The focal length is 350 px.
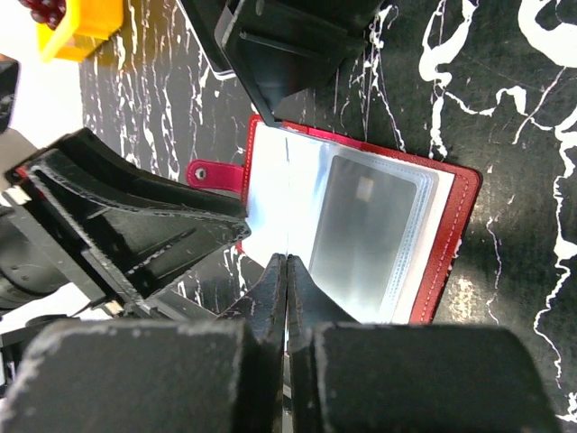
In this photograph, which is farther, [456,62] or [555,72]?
[456,62]

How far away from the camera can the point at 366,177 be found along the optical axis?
0.176 meters

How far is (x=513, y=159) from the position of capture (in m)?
0.136

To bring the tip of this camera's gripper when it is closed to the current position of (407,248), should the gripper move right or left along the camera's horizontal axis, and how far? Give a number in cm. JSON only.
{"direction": "right", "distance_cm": 5.6}

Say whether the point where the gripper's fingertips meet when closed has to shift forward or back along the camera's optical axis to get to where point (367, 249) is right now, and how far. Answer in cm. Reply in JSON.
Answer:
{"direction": "forward", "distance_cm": 3.1}

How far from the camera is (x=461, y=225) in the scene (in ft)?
0.499

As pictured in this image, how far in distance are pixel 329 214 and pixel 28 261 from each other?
0.175 m

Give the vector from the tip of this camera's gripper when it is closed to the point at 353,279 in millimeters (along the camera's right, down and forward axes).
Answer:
(35, 12, 40)

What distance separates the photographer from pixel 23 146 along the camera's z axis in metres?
0.195

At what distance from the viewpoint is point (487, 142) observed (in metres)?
0.142

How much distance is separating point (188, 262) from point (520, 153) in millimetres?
184

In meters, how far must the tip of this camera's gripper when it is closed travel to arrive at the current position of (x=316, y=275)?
0.062

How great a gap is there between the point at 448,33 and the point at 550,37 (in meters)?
0.039

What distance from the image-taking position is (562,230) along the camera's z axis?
0.126 m

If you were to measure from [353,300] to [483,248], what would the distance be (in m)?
0.071

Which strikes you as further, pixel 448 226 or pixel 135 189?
pixel 135 189

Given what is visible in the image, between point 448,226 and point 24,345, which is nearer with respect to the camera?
point 448,226

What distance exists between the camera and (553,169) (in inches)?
4.98

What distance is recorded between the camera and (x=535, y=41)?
12.7 centimetres

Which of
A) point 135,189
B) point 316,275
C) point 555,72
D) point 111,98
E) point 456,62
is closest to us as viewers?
point 555,72

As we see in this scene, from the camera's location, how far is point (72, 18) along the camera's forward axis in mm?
391

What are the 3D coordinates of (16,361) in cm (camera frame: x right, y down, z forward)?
(-28.6, 14.6, 36.2)

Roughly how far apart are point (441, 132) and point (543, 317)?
0.085m

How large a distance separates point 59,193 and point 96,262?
0.043 m

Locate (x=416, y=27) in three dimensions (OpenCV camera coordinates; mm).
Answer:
(57, -88, 159)

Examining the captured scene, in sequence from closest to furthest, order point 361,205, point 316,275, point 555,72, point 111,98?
point 555,72 < point 361,205 < point 316,275 < point 111,98

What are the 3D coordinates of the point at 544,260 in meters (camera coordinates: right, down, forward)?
(0.095, 0.015, 0.131)
